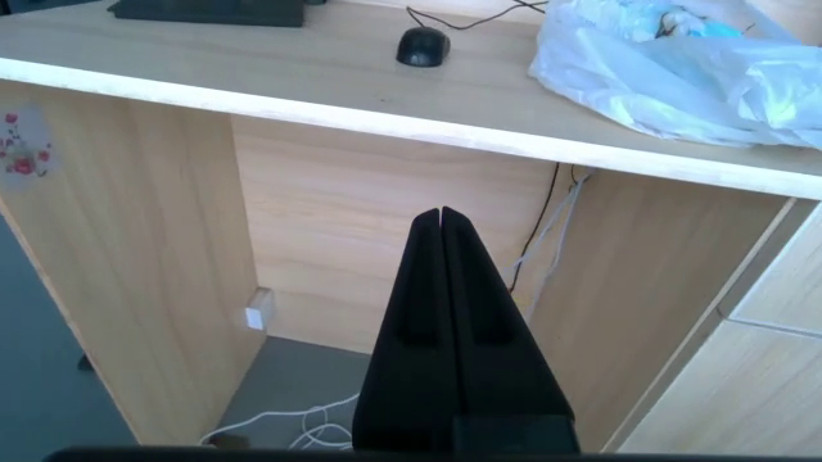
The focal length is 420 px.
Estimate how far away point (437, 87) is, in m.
0.39
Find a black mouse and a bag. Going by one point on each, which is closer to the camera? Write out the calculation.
Black mouse: pixel (424, 46), depth: about 43.6 cm
Bag: pixel (695, 78), depth: about 32.2 cm
Compare the depths: 32.2 < 43.6
Closer: bag
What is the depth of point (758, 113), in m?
0.28
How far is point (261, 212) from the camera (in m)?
0.98
